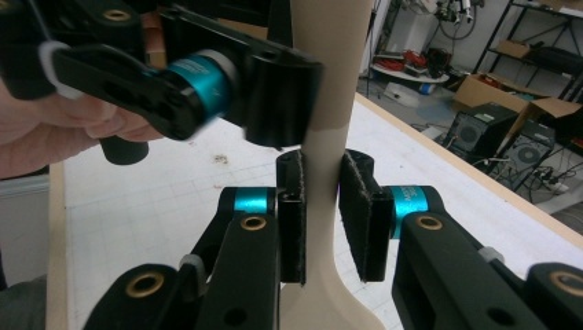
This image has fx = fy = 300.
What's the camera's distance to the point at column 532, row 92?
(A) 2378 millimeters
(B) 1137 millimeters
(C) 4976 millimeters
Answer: (A) 2378 millimeters
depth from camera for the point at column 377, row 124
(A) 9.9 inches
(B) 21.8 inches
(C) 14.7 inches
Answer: (B) 21.8 inches
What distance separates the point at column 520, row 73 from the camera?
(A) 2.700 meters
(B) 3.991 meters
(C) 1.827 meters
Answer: (A) 2.700 meters
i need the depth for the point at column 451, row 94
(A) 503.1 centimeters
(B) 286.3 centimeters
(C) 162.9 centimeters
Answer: (B) 286.3 centimeters
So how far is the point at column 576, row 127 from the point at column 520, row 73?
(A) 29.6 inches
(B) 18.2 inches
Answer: (A) 29.6 inches
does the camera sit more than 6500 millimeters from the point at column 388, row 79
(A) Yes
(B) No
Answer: (B) No
